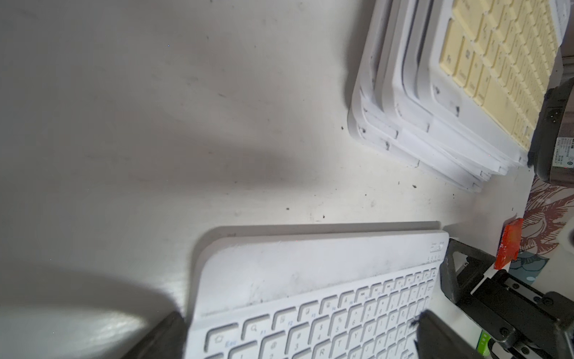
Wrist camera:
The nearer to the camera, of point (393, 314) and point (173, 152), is point (173, 152).
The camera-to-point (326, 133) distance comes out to 12.5 centimetres.
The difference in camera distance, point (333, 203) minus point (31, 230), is 6.9 centimetres.
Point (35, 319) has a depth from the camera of 7.3 centimetres.
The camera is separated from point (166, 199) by 8.7 centimetres.
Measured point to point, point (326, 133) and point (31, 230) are 11.2 centimetres apart.
